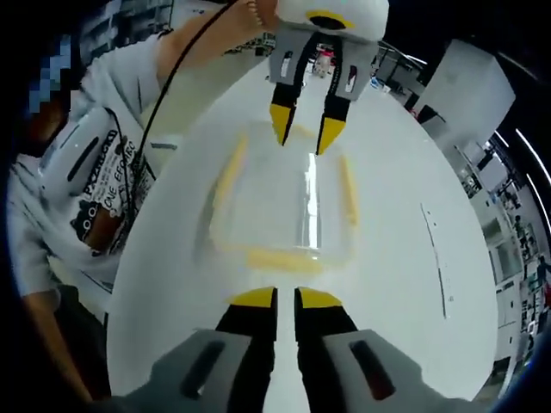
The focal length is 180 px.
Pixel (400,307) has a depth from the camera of 8.5 in.
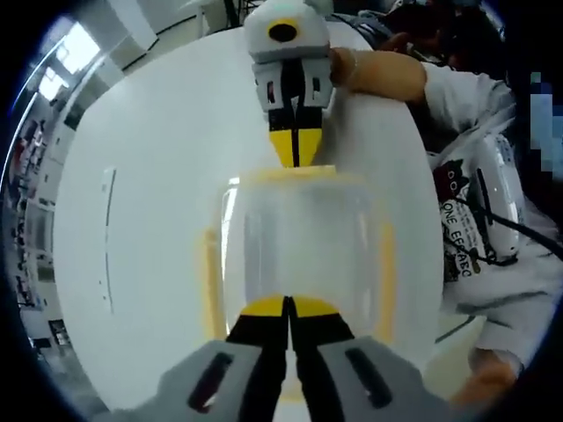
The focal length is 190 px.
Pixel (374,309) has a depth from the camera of 7.0 in.
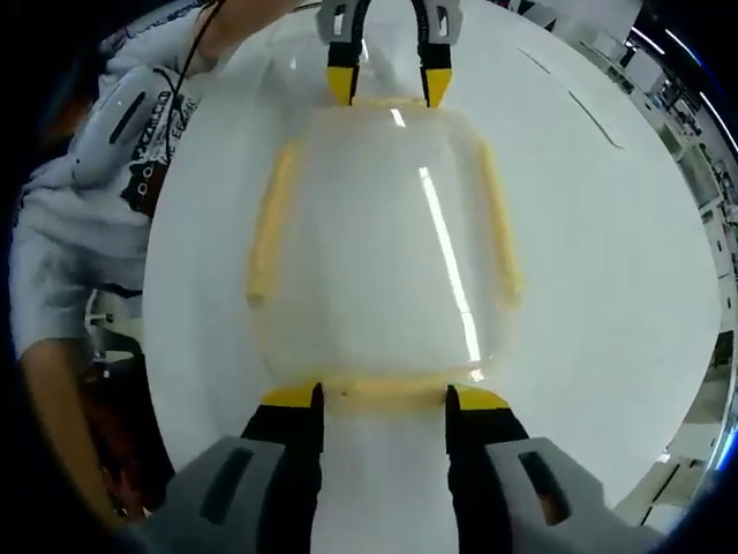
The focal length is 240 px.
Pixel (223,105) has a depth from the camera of 7.5 in.
